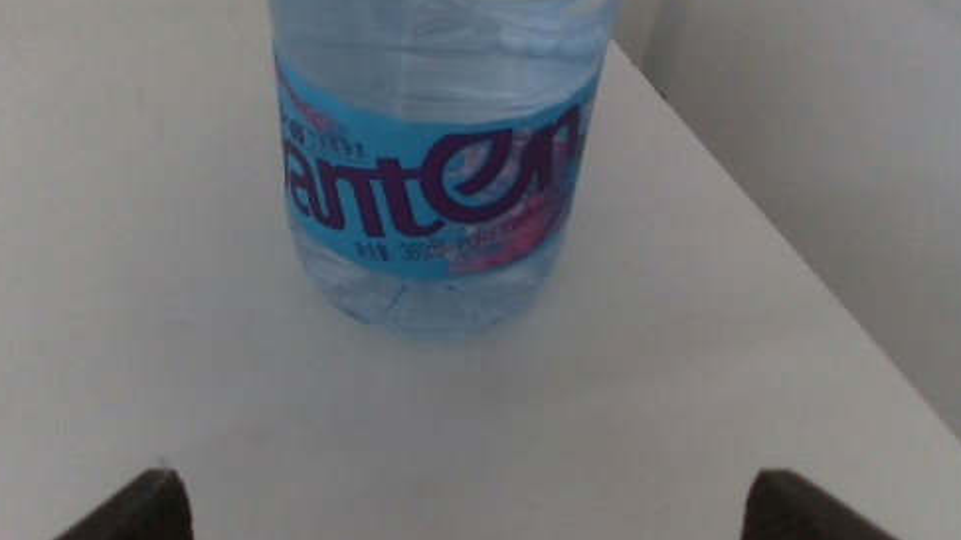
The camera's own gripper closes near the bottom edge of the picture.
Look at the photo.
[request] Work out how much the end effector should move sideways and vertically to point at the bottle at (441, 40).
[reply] Left 0.3 cm, then up 6.0 cm.
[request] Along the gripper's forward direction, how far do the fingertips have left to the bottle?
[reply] 5.4 cm.
